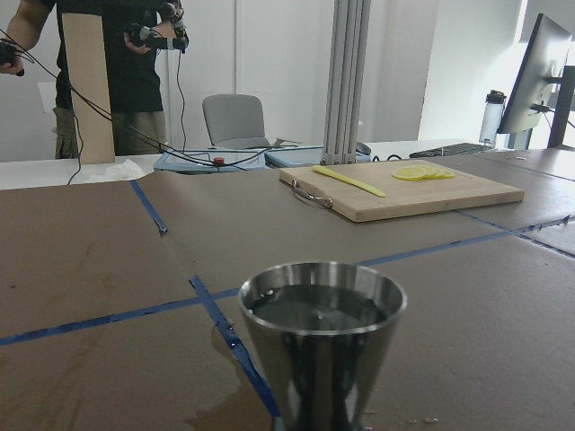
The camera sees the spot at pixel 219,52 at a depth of two thousand five hundred twenty-nine millimetres.
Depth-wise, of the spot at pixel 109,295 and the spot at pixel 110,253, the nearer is the spot at pixel 109,295.
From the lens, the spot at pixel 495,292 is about three hundred eighty-seven millimetres away.
